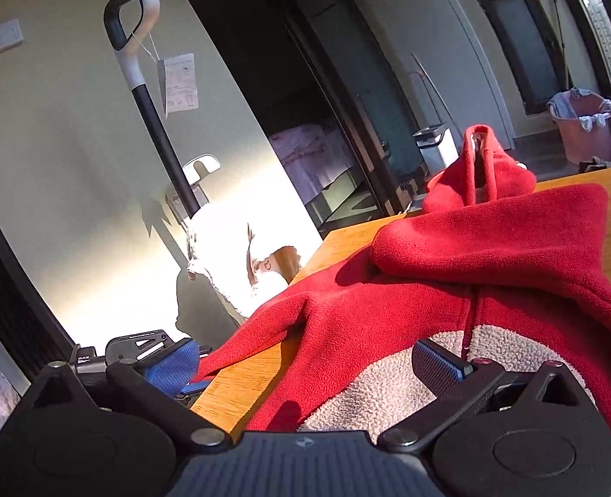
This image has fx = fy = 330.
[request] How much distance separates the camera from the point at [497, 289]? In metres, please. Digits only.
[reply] 0.27
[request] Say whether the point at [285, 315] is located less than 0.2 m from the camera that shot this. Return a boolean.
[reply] false
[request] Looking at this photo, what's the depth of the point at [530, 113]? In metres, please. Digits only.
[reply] 1.85
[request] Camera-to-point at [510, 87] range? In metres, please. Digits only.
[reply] 1.84
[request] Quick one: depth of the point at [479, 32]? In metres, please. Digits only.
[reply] 1.72
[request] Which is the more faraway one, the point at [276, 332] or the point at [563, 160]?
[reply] point at [563, 160]
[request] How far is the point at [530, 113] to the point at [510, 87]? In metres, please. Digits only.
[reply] 0.24
